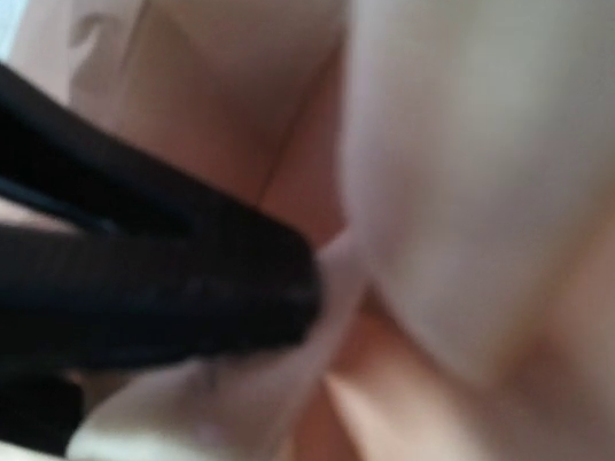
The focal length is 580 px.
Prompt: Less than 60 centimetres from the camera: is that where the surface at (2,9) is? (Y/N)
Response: Y

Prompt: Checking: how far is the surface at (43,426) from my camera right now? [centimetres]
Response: 9.8 centimetres

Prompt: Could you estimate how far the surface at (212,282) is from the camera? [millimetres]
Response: 53 millimetres

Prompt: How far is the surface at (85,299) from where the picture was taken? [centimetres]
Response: 4.6 centimetres

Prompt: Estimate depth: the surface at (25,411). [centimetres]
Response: 9.9 centimetres

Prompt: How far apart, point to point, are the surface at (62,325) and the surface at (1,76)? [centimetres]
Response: 3.8 centimetres

